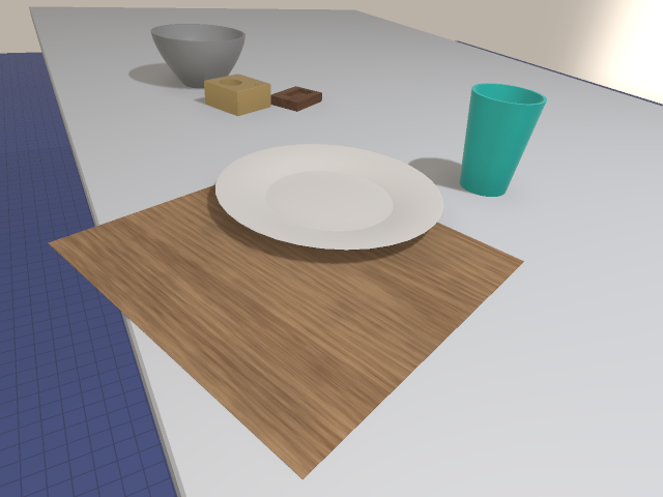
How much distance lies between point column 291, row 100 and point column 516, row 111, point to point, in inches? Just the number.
13.7
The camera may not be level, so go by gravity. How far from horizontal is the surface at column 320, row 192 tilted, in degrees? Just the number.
0
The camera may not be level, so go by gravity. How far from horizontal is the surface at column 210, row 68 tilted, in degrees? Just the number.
60
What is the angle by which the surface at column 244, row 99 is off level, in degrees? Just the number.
90
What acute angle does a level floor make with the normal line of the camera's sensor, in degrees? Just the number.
34
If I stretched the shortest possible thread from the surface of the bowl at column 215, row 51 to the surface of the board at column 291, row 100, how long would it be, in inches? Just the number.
3.5
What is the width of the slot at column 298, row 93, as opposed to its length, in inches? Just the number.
1.0
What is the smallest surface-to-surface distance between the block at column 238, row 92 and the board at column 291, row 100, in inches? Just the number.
0.3
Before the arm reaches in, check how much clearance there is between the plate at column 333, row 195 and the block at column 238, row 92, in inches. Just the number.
6.1
